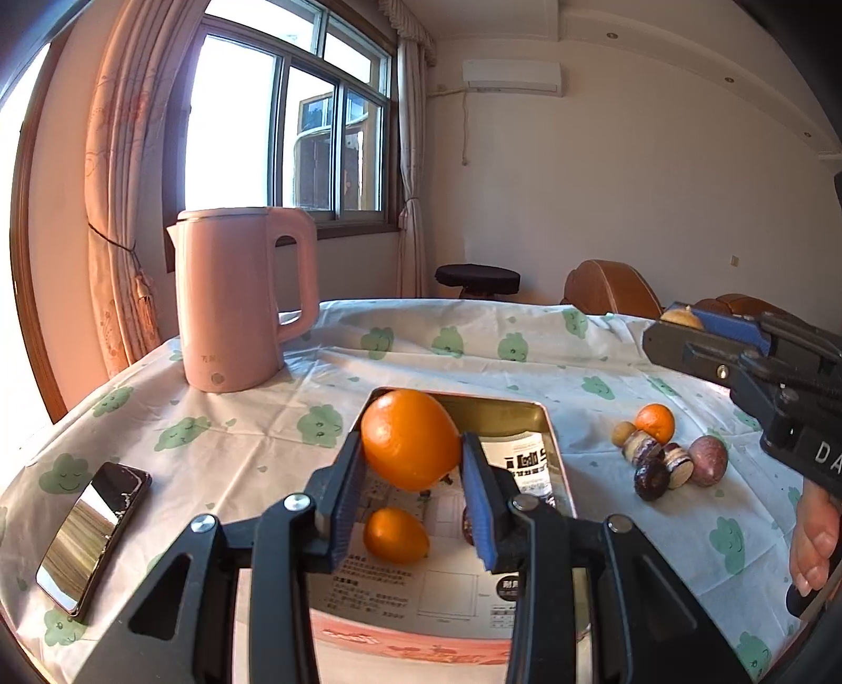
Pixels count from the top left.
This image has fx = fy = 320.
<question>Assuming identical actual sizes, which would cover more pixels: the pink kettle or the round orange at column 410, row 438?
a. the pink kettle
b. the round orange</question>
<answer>b</answer>
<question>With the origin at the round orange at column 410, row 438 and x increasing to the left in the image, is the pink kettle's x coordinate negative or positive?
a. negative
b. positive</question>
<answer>b</answer>
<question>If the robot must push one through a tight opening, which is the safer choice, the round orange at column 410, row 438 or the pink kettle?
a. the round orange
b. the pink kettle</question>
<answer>a</answer>
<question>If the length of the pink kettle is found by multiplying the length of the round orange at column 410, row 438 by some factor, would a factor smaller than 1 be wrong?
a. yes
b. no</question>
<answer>a</answer>
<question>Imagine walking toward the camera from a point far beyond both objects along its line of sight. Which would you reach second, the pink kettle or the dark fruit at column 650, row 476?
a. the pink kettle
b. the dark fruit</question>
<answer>b</answer>
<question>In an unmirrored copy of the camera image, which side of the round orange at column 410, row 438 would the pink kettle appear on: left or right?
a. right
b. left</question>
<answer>b</answer>
